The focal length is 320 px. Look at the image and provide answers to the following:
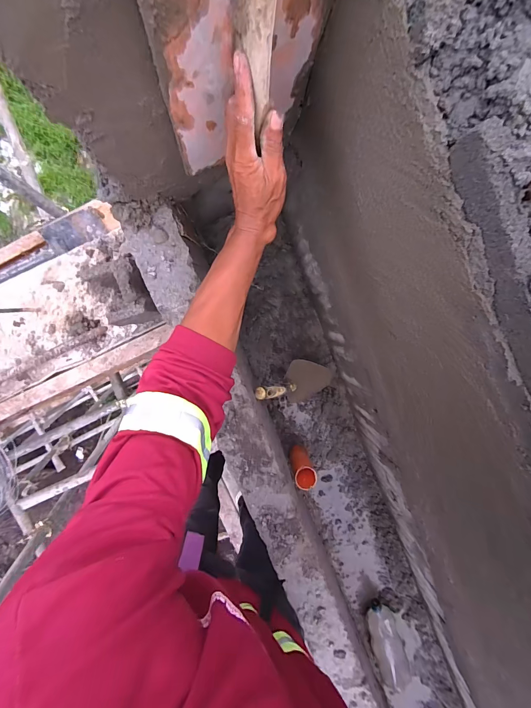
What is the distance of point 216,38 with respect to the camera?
273 millimetres

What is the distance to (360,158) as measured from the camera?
0.351 m

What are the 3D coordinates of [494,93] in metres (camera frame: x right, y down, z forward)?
(0.152, -0.172, 0.211)

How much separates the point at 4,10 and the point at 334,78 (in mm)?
290

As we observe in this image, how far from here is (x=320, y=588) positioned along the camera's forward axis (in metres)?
0.655

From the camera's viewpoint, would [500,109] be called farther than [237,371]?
No

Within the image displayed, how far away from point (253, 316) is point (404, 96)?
24.21 inches

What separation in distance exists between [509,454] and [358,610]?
3.361 feet

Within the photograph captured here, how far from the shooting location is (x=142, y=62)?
0.907 ft

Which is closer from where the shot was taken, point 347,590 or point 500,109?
point 500,109

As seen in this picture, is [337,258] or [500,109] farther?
[337,258]

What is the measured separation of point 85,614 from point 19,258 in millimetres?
1395

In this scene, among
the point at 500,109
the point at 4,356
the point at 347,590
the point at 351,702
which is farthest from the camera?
the point at 347,590

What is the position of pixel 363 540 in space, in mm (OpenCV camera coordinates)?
(302, 576, 984)

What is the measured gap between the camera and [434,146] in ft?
0.799

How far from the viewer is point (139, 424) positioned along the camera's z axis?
320 millimetres

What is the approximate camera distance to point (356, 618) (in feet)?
3.337

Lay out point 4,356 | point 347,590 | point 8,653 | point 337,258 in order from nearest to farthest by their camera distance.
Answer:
point 8,653 → point 337,258 → point 4,356 → point 347,590

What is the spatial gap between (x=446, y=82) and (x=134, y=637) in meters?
0.416

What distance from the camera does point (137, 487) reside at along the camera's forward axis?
0.266 m

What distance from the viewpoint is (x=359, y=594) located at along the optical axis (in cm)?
101.3

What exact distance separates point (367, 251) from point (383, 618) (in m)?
1.119

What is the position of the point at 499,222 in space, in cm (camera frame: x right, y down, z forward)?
(16.3, -9.1, 22.2)
